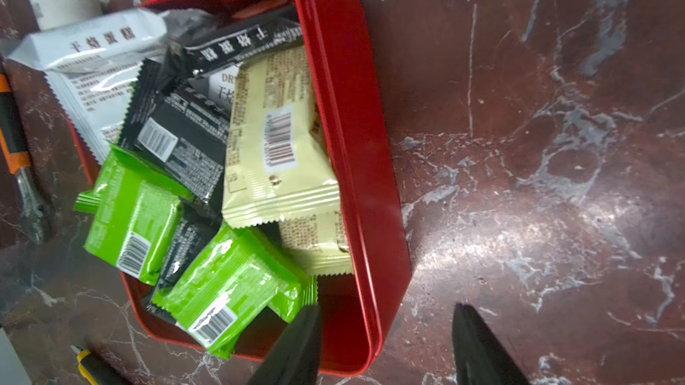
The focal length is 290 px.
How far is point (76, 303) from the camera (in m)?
0.37
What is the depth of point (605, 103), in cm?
13.3
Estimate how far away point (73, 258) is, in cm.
35.0
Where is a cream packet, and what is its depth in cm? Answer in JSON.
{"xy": [281, 183], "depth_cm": 12.0}
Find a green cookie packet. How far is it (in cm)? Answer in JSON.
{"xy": [241, 277], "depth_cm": 14.7}
